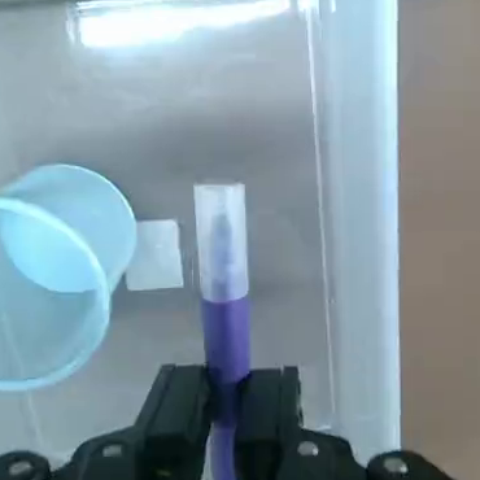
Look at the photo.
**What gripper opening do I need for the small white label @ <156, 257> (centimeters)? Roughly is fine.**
3 centimeters

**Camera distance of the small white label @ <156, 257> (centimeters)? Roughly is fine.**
31 centimeters

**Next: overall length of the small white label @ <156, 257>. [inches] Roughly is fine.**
2 inches

